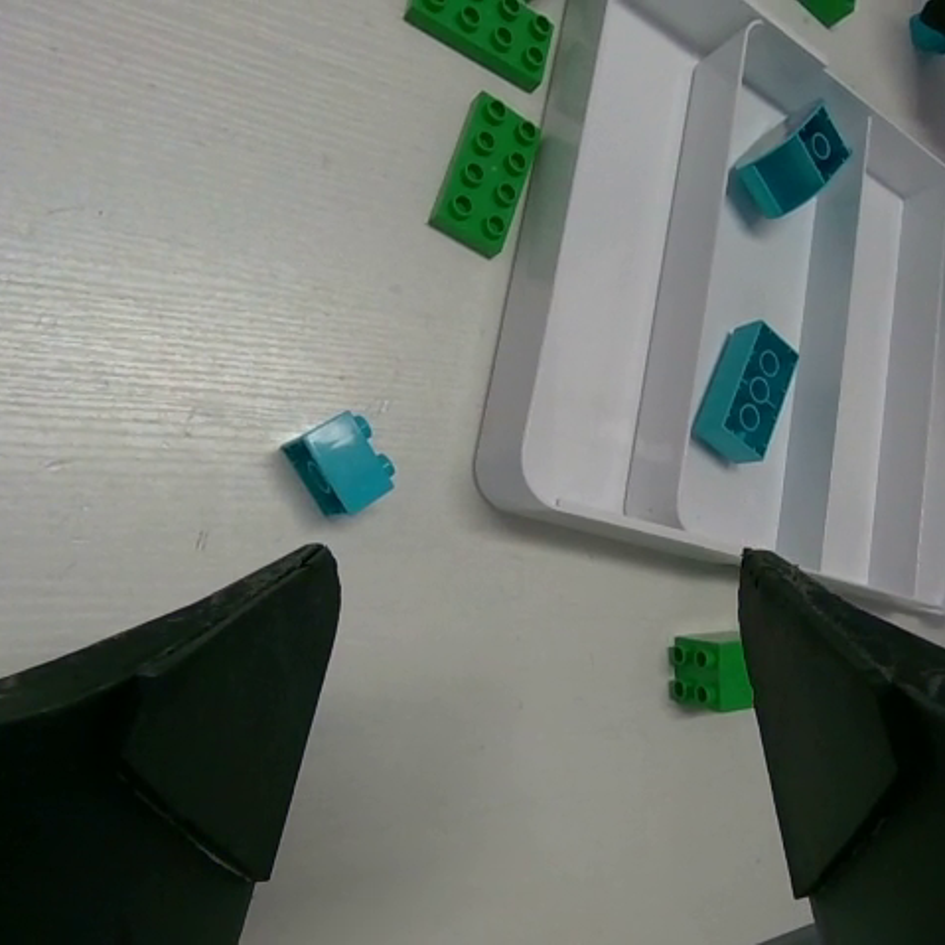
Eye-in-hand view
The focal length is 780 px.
does the gripper need to shift left to line up with the green lego at column 506, row 36
Answer yes or no.
yes
does the gripper need to shift left to line up with the cyan lego at column 338, row 466
Answer yes or no.
yes
does the gripper need to shift left to line up with the small dark green single-stud brick at column 711, row 677
Answer yes or no.
no
how far ahead along the gripper direction is the cyan lego at column 338, row 466
No need to be exact.
9 centimetres
Quick check: fingertips to the green lego at column 506, row 36, along the approach axis, how far? No need to be exact.
28 centimetres
